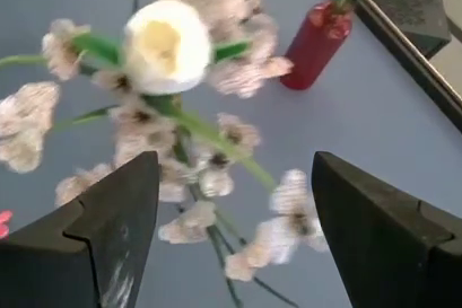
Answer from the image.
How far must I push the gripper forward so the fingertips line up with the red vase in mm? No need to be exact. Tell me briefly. Something like 316 mm.
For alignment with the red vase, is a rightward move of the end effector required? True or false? true
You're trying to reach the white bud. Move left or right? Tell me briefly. Hmm, left.
